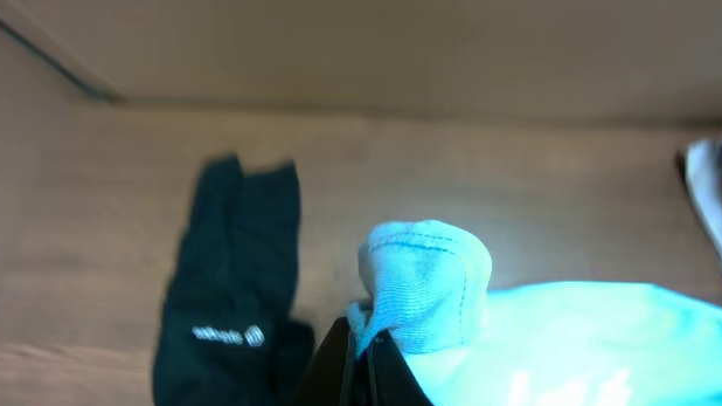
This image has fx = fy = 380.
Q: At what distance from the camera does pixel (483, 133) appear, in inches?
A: It's 23.7 in away.
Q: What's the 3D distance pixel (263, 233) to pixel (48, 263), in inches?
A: Roughly 12.2 in.
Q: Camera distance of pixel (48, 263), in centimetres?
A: Looks like 53.1 cm.
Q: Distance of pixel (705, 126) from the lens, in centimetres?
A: 59.7 cm, roughly.
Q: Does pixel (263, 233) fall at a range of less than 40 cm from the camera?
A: No
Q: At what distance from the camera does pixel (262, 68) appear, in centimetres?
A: Roughly 51.9 cm.
